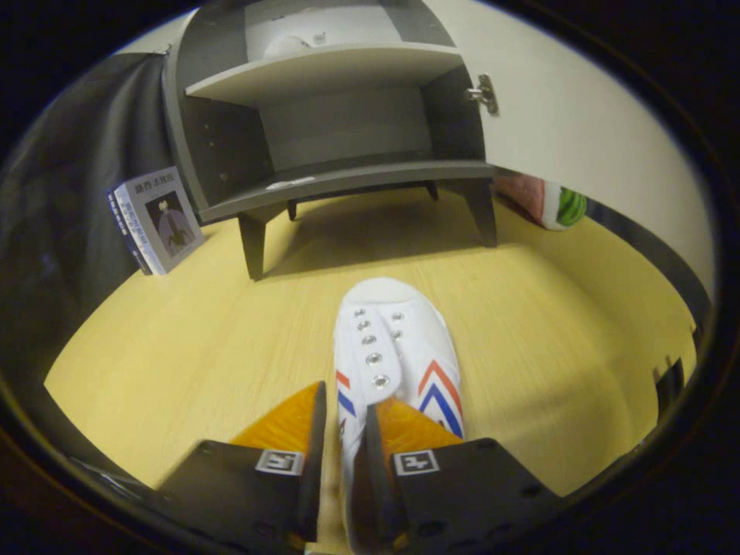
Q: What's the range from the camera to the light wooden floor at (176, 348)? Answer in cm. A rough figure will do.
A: Roughly 23 cm
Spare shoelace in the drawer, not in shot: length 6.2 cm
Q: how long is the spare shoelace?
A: 6.2 cm
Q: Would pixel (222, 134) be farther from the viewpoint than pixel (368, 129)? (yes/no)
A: No
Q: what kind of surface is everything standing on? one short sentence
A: It's all on a light yellowish wood-grain surface.
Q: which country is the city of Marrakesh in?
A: Morocco
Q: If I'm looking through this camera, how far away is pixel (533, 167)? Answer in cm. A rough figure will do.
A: Roughly 17 cm
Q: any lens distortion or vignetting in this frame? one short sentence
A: Yes, it's a fisheye view with strong curved distortion and black corners.
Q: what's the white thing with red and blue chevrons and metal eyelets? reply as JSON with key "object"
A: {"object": "sneaker"}
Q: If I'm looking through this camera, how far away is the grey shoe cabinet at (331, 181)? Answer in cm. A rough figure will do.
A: Roughly 24 cm
